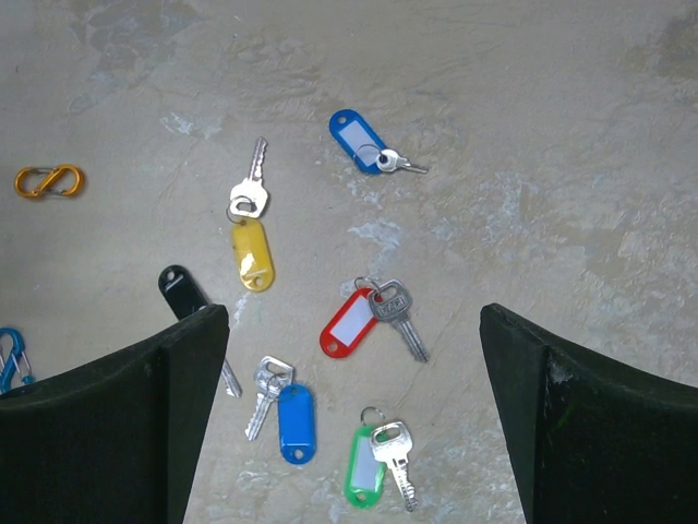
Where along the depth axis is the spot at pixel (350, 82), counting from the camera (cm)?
approx. 27.9 centimeters

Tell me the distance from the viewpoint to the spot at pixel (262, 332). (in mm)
approx. 273 millimeters

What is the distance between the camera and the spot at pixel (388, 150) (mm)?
approx. 268 millimeters

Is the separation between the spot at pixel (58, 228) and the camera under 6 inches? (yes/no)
no

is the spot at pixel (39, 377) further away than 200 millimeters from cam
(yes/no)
yes

